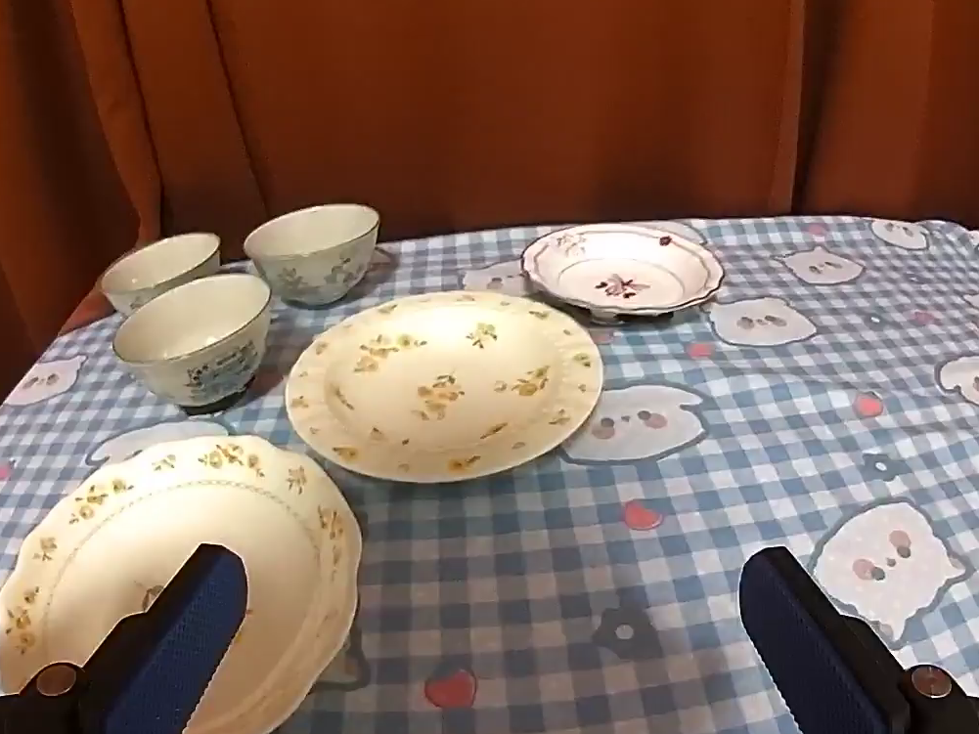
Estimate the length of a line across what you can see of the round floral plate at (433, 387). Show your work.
True size ~ 20.1 cm
Opposite edges: (285, 400), (601, 373)
Apparent size = sqrt((601 - 285)**2 + (400 - 373)**2) = 317 px
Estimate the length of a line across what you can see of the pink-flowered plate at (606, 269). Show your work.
True size ~ 17.3 cm
Opposite edges: (524, 272), (723, 272)
Apparent size = 723 - 524 = 199 px
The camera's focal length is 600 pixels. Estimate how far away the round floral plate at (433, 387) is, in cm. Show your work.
Depth = focal length * true size / apparent size = 600 * 20.1 / 317 = 38.0 cm
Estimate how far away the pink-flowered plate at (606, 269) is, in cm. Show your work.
Depth = focal length * true size / apparent size = 600 * 17.3 / 199 = 52.2 cm
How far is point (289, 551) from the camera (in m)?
0.295
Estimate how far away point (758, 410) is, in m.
0.389
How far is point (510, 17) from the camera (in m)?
0.508
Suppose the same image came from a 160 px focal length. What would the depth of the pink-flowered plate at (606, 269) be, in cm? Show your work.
Depth = focal length * true size / apparent size = 160 * 17.3 / 199 = 13.9 cm
